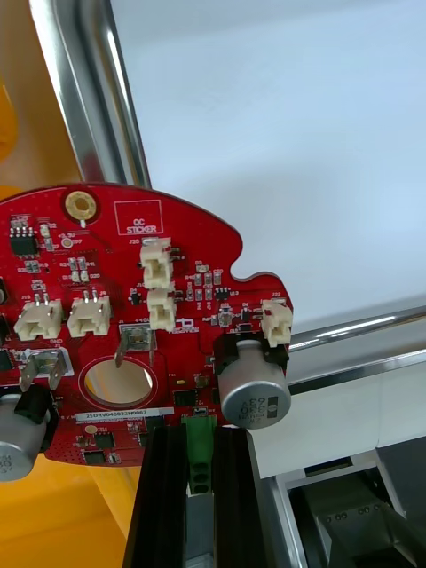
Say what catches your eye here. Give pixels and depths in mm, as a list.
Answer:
- round red circuit board [133, 311]: 96 mm
- metal tray [89, 106]: 152 mm

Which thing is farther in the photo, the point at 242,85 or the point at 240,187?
the point at 240,187

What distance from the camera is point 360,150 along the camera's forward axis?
199 mm

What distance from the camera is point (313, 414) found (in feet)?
0.94

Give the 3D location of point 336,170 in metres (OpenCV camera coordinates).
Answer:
(0.077, -0.061, 0.202)

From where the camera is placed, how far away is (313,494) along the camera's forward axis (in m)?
0.57

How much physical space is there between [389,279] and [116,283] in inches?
8.23

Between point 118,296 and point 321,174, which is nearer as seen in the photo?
point 118,296

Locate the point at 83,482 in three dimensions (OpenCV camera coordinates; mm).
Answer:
(-98, 168, 280)

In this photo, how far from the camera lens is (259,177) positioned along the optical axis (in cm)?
19.7

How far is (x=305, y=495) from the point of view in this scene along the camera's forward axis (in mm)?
570

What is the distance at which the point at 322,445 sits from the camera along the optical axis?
12.03 inches

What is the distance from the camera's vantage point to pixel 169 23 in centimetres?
16.2

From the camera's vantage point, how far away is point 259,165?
195 millimetres

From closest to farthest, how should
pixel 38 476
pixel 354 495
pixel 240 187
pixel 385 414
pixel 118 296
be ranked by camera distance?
pixel 118 296 < pixel 240 187 < pixel 38 476 < pixel 385 414 < pixel 354 495

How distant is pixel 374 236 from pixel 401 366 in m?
0.09

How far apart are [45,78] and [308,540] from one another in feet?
2.25

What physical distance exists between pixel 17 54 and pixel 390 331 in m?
0.27
